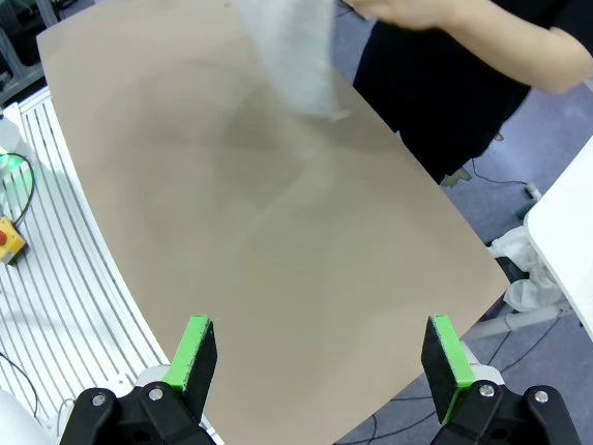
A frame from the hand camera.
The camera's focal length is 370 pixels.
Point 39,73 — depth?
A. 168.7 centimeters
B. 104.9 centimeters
A.
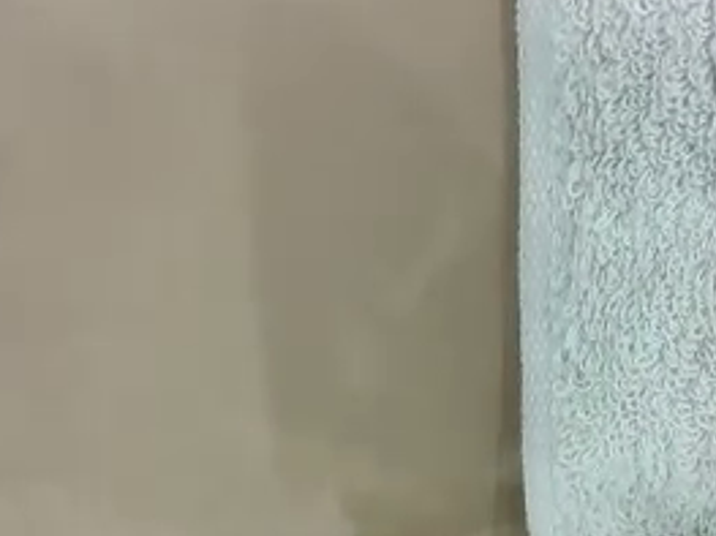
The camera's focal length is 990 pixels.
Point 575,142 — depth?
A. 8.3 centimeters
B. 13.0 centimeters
B.
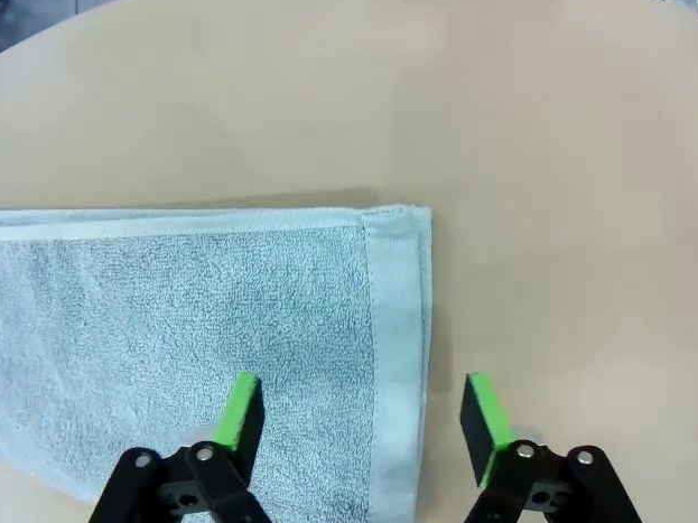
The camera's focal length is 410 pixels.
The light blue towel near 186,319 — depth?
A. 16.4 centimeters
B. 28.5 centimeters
A.
